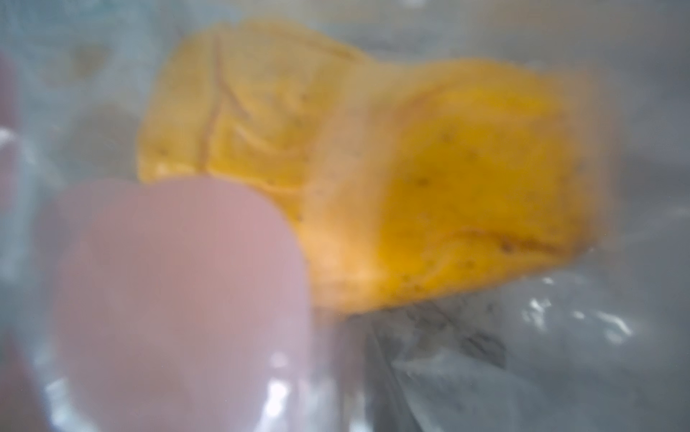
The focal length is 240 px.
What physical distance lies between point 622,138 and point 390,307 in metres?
0.075

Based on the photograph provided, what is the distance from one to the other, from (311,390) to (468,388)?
0.165ft

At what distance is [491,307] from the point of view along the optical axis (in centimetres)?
7.1

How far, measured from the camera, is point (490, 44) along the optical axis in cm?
6.4

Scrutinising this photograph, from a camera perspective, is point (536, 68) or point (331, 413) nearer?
point (536, 68)

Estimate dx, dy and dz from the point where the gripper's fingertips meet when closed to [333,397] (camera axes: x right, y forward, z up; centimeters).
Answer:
(-0.5, -0.7, -1.2)

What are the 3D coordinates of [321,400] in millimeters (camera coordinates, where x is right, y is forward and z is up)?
(-7, 69, -50)

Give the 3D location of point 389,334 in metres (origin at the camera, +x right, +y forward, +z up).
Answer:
(0.016, 0.092, -0.043)

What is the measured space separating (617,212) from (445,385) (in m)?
0.067

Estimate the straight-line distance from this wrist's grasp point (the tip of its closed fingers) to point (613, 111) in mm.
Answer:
101

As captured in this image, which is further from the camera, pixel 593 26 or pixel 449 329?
pixel 449 329

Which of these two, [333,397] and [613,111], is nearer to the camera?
[613,111]

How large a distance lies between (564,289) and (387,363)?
53 millimetres

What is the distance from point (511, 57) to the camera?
6.2cm

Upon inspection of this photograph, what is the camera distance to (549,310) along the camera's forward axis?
2.48 inches

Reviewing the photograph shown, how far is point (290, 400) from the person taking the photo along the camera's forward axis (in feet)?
0.294

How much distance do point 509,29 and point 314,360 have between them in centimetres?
11.4

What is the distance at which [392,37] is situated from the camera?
0.255 feet

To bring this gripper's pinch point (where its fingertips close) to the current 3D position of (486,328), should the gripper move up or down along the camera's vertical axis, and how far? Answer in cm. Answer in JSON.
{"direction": "up", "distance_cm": 1.9}

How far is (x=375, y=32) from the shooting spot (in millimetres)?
81

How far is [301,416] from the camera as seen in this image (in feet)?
0.198

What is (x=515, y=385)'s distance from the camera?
0.070 m

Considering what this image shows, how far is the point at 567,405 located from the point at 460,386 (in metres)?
0.027

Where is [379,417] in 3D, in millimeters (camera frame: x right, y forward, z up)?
(10, 72, -56)
